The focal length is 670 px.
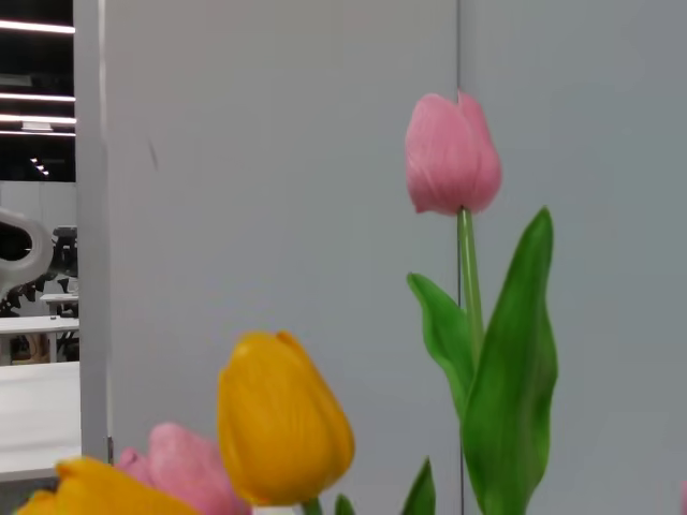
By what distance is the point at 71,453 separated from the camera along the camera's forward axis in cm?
141.3

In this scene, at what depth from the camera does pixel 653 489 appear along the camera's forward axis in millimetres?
625

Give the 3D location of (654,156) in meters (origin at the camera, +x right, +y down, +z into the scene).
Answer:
(0.289, -0.084, 0.593)

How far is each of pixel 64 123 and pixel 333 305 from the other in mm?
5155

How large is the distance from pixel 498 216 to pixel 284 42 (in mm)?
295

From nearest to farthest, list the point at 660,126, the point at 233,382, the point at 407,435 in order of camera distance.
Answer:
the point at 233,382 < the point at 660,126 < the point at 407,435

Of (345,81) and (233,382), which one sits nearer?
(233,382)

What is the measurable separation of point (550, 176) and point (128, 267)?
0.432 m

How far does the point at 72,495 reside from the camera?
14.1cm

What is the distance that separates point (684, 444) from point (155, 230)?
53.1cm

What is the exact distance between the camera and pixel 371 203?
2.419 feet

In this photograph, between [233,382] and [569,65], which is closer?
[233,382]

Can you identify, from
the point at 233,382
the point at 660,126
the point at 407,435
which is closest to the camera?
the point at 233,382

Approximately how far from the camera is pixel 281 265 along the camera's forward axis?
707 mm

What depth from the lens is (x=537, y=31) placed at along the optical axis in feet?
2.236

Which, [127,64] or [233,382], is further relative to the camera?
[127,64]

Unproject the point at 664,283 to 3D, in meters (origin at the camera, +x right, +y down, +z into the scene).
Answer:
(0.299, 0.029, 0.595)

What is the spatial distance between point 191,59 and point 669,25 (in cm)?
43.3

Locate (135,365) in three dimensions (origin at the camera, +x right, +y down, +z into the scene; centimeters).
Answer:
(-18.8, 11.3, 66.4)

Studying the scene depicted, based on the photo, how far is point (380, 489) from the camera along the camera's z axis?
771 mm

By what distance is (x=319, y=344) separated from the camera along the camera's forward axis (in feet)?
2.393

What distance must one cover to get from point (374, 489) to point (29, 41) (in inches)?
208.27

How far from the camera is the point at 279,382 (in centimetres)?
17.9
